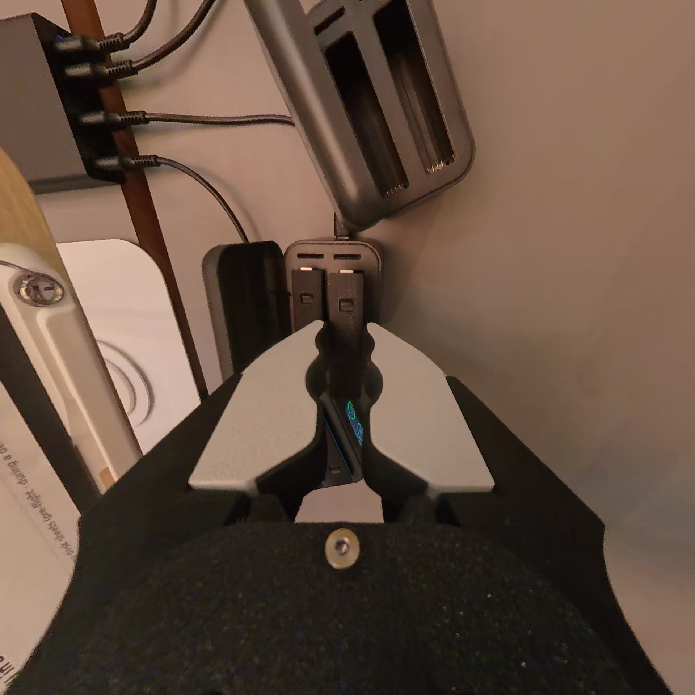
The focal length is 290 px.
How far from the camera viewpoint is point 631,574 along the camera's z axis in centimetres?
24.6

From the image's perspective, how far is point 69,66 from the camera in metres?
0.149

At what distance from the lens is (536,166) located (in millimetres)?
152

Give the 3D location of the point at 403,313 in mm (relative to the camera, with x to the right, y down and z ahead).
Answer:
(37, -23, 192)

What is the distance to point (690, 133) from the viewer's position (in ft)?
0.452

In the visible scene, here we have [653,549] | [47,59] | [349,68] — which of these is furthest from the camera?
[653,549]

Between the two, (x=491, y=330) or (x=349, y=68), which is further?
(x=491, y=330)

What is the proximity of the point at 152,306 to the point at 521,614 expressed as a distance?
0.821 feet

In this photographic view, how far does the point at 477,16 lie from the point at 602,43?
0.187 feet

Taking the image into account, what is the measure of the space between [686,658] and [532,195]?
0.449 m

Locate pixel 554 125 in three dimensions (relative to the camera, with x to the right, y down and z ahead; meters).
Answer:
(0.102, -0.110, 0.144)

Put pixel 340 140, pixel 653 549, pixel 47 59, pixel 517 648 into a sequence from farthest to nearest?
pixel 653 549 → pixel 47 59 → pixel 340 140 → pixel 517 648

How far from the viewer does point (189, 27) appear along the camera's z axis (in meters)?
0.146

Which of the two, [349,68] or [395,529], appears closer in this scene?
[395,529]

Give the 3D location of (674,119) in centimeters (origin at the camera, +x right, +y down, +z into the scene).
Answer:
(15.3, -10.7, 13.7)

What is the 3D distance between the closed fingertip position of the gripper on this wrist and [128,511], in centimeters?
10.5

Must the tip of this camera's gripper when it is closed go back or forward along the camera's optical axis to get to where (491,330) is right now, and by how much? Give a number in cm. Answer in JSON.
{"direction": "forward", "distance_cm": 4.4}

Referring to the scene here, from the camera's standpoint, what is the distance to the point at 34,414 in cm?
11.2

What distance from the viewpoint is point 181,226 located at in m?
0.192

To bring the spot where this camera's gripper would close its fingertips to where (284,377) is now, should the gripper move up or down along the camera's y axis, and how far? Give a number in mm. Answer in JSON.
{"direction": "down", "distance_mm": 19}

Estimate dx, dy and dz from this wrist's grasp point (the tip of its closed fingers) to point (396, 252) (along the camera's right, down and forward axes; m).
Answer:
(0.031, -0.049, 0.035)

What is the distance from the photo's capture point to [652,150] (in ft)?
0.467

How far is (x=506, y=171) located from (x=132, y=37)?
0.660ft

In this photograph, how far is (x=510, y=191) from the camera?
0.517 ft

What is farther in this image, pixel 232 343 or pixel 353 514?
pixel 353 514

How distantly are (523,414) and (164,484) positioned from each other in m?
0.218

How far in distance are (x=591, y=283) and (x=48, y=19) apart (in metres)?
0.336
